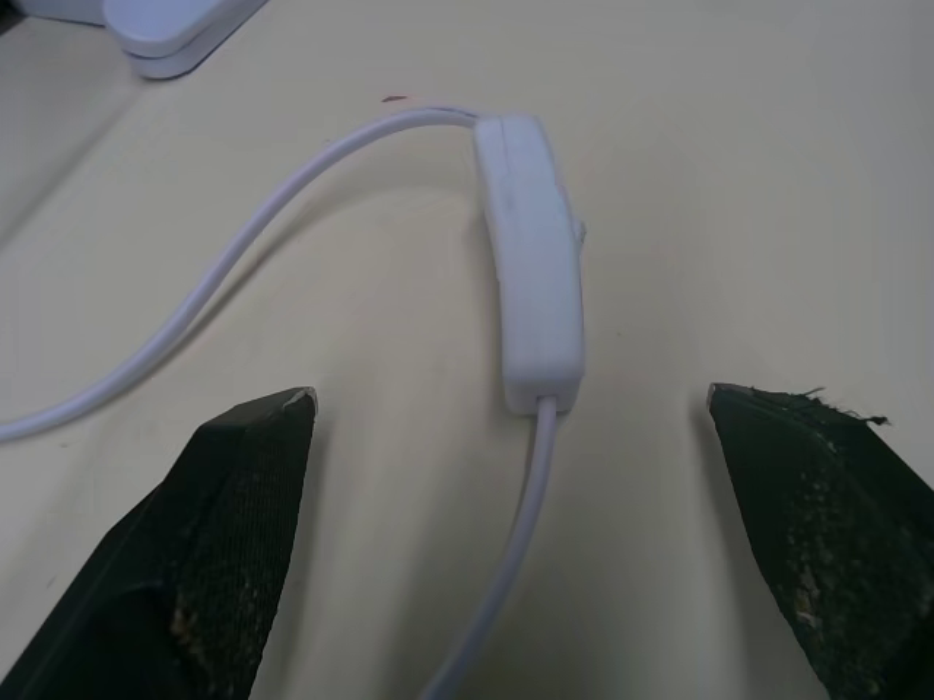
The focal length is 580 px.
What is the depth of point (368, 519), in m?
0.107
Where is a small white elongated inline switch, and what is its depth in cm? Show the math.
Pixel: (536, 234)
Endpoints: (497, 267), (578, 257)
Span in the image = √((578 − 497)² + (267 − 257)²) = 82 px
Real span ≈ 1.5 cm
Depth = focal length × real span ÷ span in the image = 580 × 1.5 ÷ 82 = 10.6 cm
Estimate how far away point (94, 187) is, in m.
0.171
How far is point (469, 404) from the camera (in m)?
0.117
